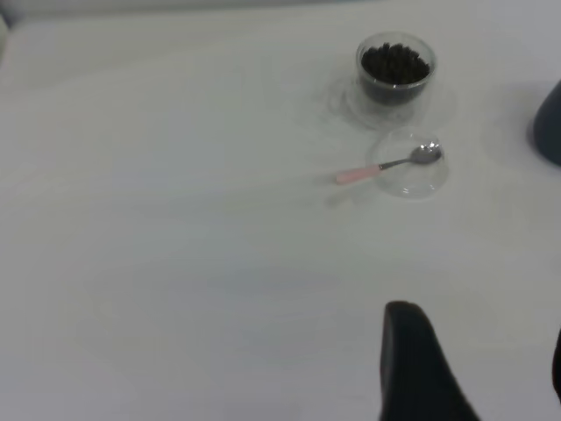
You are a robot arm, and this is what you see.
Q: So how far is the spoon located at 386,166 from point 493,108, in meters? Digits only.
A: 0.159
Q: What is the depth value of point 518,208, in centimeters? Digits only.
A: 57.2
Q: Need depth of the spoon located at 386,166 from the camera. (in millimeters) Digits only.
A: 598
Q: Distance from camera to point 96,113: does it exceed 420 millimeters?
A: Yep.
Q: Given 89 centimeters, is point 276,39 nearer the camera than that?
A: Yep.
